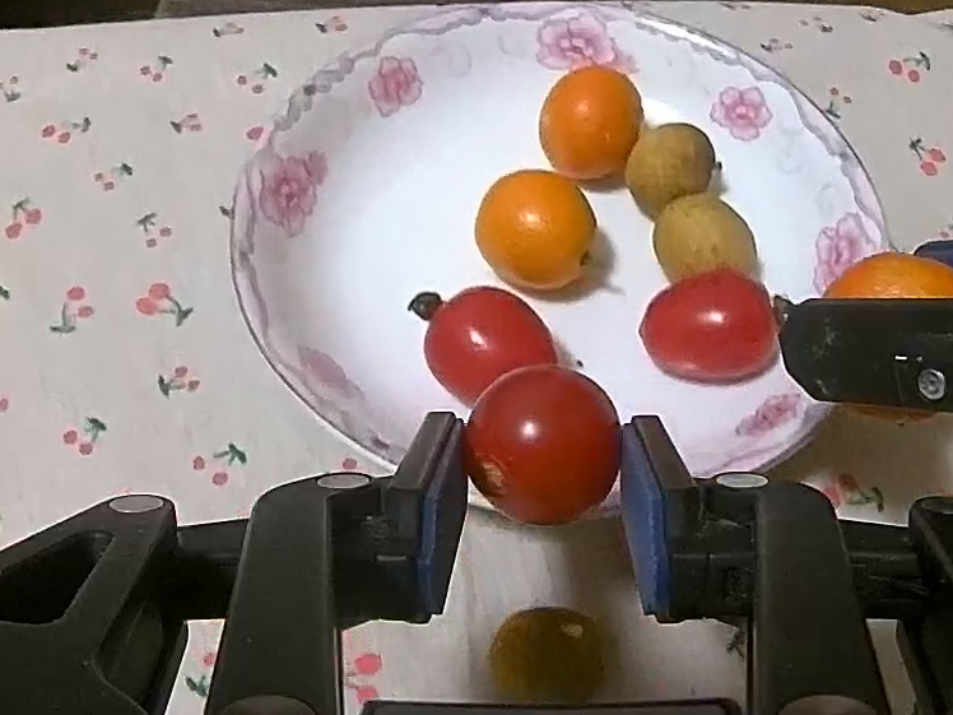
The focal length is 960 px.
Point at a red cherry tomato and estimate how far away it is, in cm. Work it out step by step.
Pixel: (544, 427)
Edge pixels: (541, 366), (541, 524)
Apparent size = 524 - 366 = 158 px
Actual size ≈ 2.6 cm
Depth = focal length × actual size / apparent size = 960 × 2.6 / 158 = 15.8 cm
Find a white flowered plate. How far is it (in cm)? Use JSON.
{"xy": [361, 191], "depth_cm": 29.0}
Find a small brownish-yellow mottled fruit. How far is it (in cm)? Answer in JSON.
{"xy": [544, 657], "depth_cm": 19.4}
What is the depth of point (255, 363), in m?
0.261
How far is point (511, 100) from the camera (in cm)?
32.1
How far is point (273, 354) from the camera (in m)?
0.222
